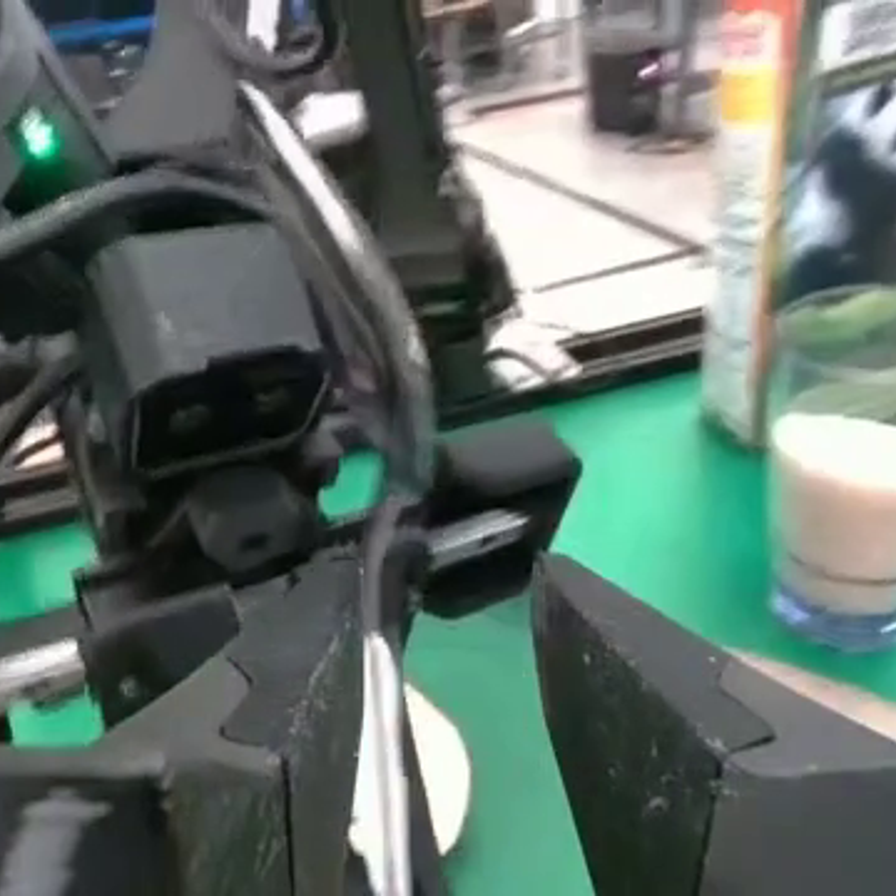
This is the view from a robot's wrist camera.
Could you tell me the side and height adjustment to line the gripper up with the green-yellow cereal box near (884, 172) (millimetres)? Format: JSON Count right and up as positive.

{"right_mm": 259, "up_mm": 46}

The green-yellow cereal box near (884, 172): how far in front of the fingers, along the direction the hand points (millimetres)? Format: JSON

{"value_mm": 354}

